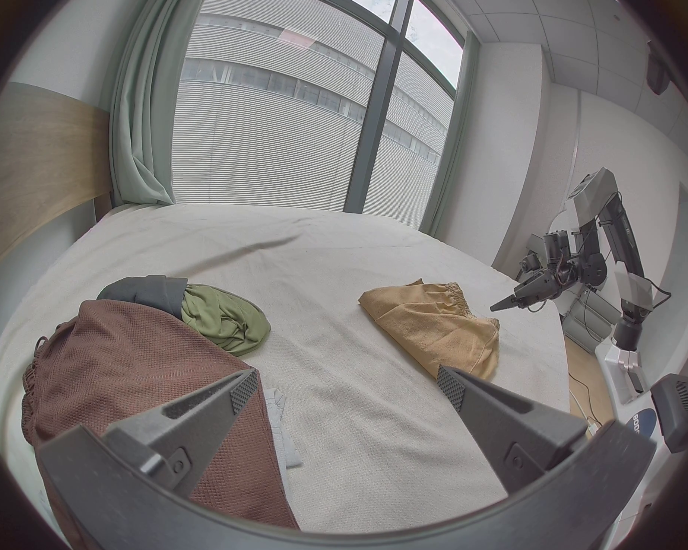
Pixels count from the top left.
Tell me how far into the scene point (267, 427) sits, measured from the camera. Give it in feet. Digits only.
0.5
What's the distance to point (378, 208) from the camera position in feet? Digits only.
5.4
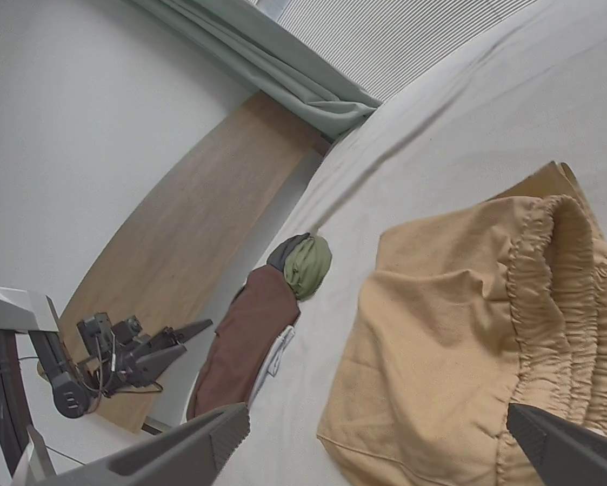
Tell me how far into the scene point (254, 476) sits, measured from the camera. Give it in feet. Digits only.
1.0
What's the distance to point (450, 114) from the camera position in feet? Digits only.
1.5
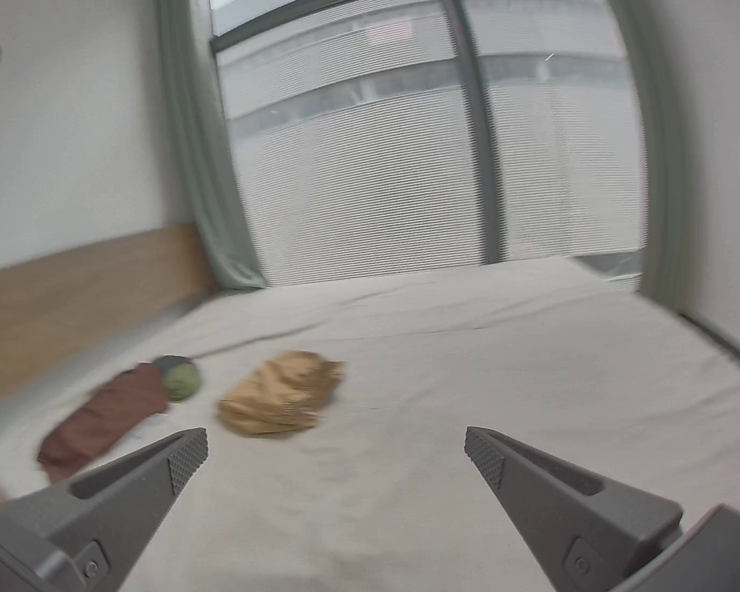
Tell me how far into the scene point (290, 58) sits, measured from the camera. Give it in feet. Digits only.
4.0
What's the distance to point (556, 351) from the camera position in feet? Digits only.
1.9
